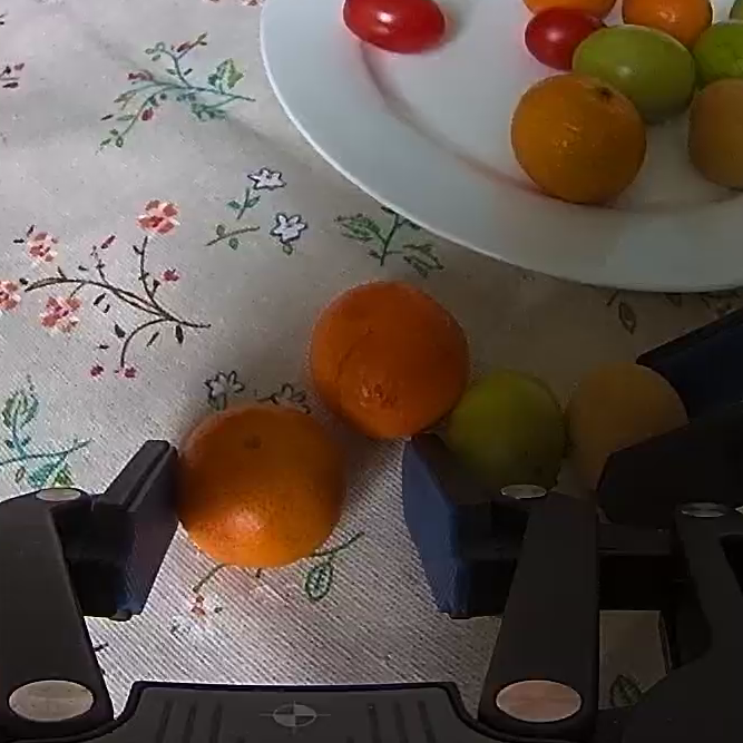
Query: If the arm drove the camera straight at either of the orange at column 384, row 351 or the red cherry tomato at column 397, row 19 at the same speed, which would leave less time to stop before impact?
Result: the orange
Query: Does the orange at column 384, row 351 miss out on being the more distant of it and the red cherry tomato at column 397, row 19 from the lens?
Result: yes
